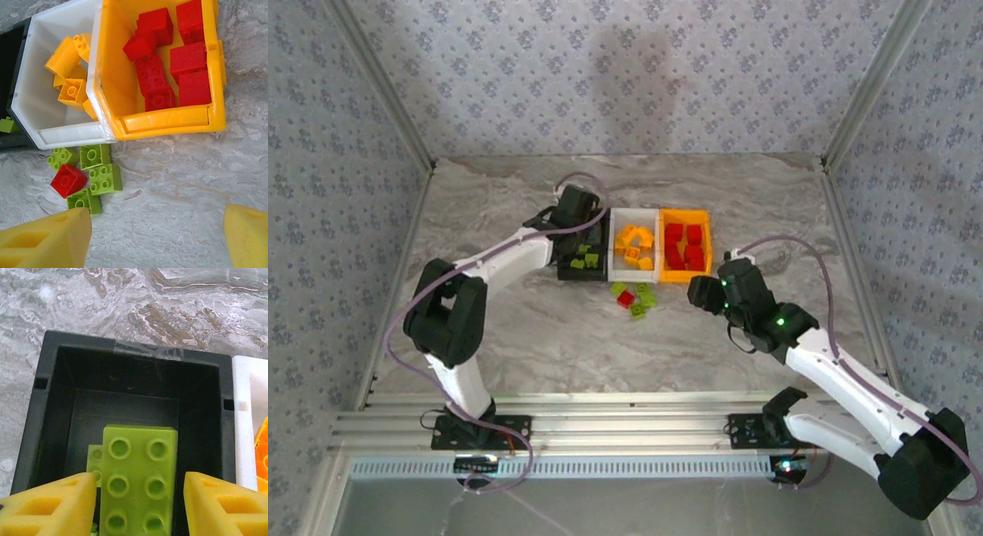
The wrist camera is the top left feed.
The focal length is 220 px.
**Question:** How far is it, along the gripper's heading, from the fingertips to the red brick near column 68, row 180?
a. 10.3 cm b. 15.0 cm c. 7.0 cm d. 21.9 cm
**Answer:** b. 15.0 cm

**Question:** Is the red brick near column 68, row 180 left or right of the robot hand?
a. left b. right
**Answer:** a. left

